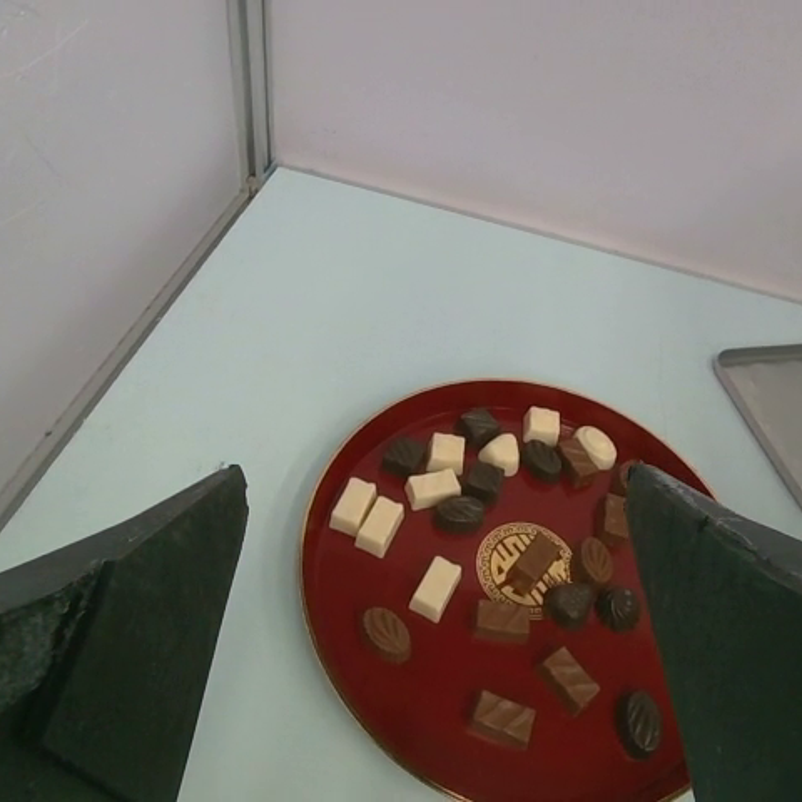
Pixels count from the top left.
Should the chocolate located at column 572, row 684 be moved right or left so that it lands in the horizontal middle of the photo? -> Left.
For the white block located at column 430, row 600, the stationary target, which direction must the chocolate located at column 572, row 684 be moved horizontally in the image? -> Left.
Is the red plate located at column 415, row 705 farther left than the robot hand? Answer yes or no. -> Yes.
